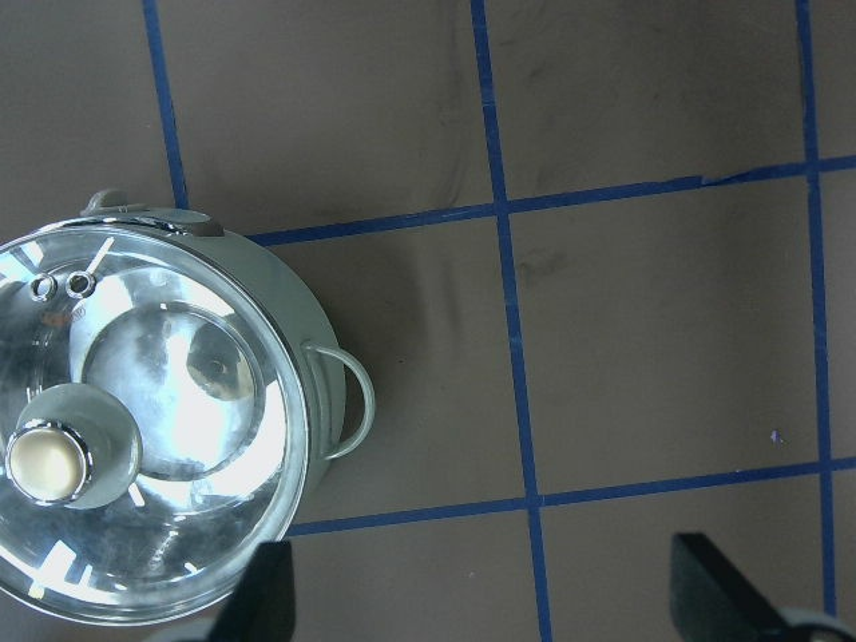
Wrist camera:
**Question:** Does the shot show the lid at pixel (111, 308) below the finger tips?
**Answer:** No.

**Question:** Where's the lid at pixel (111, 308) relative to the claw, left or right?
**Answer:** Left.

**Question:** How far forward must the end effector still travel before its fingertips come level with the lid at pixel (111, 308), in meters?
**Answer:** 0.265 m in the pointing direction.

